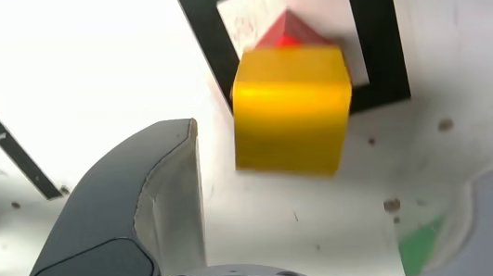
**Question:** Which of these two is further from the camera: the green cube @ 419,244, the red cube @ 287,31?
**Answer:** the green cube

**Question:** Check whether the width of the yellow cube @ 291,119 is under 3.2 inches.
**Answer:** yes

